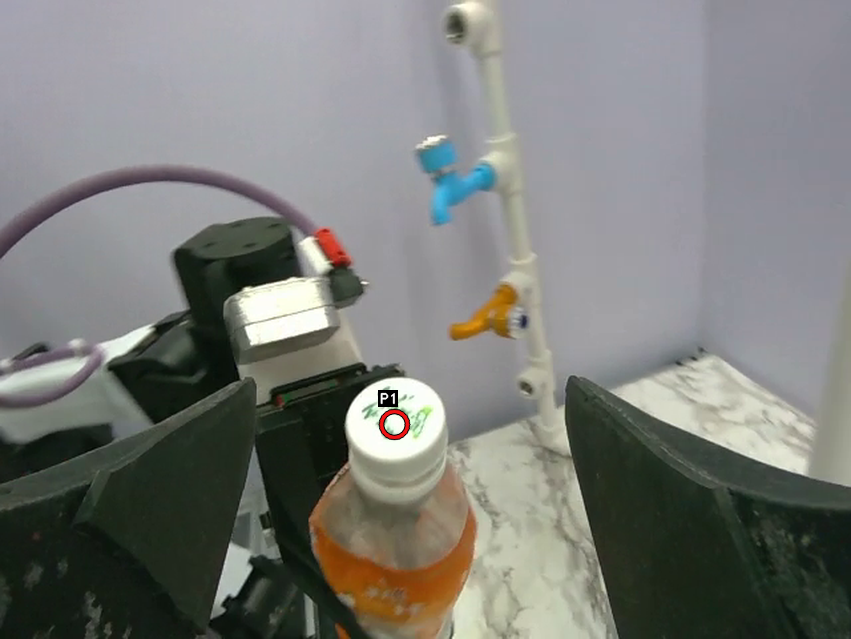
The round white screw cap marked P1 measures 3.0 cm across.
